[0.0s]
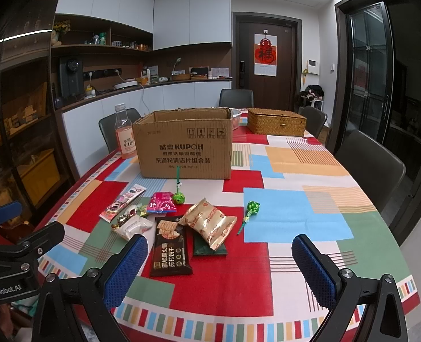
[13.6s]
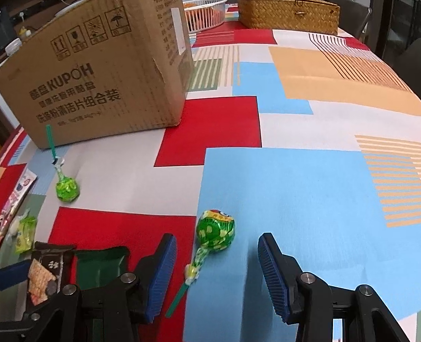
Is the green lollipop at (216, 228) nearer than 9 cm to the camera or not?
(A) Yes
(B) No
B
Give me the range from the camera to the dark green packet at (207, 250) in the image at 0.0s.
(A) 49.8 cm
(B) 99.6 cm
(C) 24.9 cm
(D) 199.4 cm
C
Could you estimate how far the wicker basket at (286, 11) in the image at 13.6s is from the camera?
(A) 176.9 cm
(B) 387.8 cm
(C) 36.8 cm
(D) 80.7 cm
C
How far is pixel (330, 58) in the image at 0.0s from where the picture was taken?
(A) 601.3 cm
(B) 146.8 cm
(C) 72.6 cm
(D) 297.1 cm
B
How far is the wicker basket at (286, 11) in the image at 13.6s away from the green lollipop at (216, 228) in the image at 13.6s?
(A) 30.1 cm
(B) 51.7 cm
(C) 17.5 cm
B
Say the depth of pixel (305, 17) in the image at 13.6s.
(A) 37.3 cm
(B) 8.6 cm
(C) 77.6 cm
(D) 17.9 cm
A
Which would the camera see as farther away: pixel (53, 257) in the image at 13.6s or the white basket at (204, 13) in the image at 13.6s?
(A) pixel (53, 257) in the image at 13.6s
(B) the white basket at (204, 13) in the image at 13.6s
B
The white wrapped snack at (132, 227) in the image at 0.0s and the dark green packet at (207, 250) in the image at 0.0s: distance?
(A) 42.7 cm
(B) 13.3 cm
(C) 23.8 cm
B
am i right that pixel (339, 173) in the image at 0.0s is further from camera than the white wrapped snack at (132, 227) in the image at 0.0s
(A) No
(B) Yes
B
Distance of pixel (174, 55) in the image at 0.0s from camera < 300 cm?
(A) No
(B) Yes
B
